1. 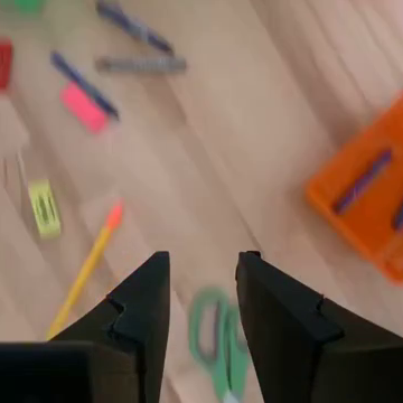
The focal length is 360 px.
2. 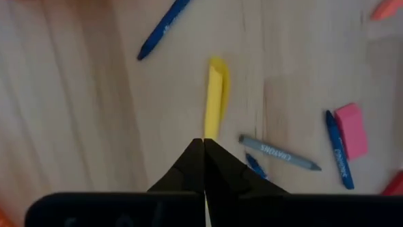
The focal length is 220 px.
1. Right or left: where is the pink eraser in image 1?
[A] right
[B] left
[B]
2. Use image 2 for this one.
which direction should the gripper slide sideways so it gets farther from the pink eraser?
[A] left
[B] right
[A]
